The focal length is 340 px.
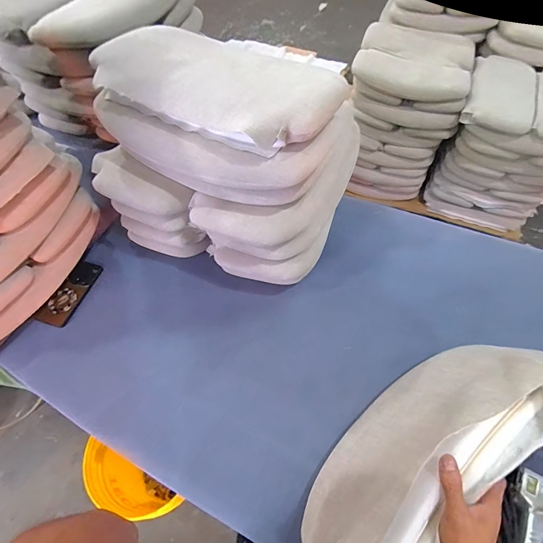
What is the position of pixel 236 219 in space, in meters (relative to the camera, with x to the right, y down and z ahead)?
(-0.063, -0.092, 0.600)

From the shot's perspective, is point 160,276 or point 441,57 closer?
point 160,276

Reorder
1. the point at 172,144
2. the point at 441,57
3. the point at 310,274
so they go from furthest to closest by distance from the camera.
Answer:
the point at 441,57, the point at 310,274, the point at 172,144

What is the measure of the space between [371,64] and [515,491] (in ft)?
4.502

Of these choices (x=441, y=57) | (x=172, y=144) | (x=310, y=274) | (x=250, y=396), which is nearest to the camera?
(x=172, y=144)

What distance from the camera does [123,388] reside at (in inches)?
26.83

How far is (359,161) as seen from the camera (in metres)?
1.614

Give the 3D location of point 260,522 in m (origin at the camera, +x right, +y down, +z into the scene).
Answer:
(-0.018, 0.414, 0.556)

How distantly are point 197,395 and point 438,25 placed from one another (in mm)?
1791

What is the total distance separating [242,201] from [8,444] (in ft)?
4.982

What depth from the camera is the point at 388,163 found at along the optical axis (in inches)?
61.84

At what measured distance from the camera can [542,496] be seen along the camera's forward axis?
50.7 cm

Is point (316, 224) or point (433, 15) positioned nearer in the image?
point (316, 224)

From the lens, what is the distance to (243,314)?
72.4 centimetres

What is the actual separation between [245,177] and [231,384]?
400mm

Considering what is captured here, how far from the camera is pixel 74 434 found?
1.406m

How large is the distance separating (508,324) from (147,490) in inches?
48.21

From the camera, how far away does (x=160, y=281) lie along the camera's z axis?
0.782 meters

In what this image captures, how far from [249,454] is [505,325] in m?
0.591

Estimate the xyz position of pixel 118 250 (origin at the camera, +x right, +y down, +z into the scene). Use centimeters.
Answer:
(-38.9, -5.3, 85.7)

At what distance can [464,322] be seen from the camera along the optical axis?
28.21 inches

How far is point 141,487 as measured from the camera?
116.2 cm

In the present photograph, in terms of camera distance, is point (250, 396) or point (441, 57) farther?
point (441, 57)
